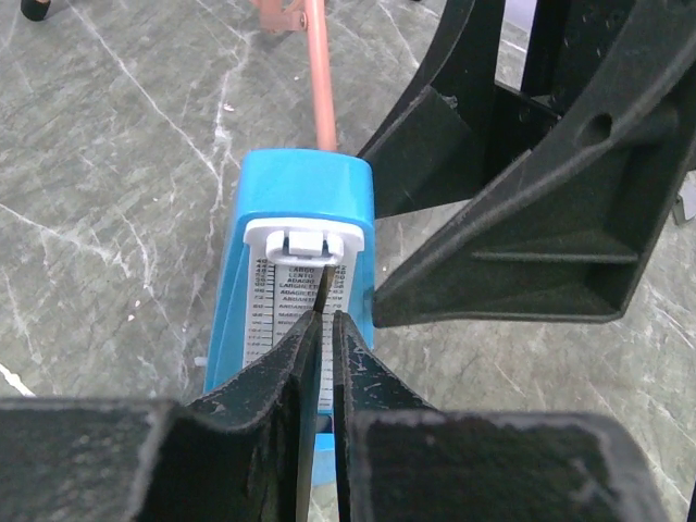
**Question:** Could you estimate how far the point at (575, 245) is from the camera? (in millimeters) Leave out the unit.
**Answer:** 142

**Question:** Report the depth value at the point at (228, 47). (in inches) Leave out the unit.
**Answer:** 18.1

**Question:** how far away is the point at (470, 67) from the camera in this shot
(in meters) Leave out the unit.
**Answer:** 0.182

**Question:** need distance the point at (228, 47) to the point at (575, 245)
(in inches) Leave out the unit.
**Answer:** 16.6

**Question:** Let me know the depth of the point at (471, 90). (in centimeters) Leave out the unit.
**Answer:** 18.8

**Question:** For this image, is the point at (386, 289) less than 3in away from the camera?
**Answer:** Nope

